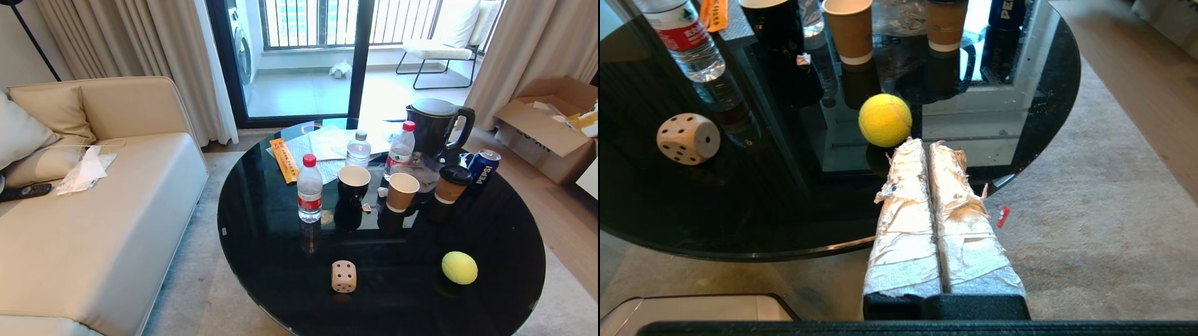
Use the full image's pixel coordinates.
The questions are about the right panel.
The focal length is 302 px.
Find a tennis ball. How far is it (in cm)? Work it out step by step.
Location: (884, 120)
Edges: (866, 139), (905, 101)
Apparent size = sqrt((905 - 866)^2 + (139 - 101)^2) = 54 px
True size ≈ 6.7 cm
Depth = focal length * true size / apparent size = 302 * 6.7 / 54 = 37.5 cm
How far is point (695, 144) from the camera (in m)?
0.368
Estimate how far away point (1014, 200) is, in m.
0.836
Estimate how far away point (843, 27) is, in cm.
46.9
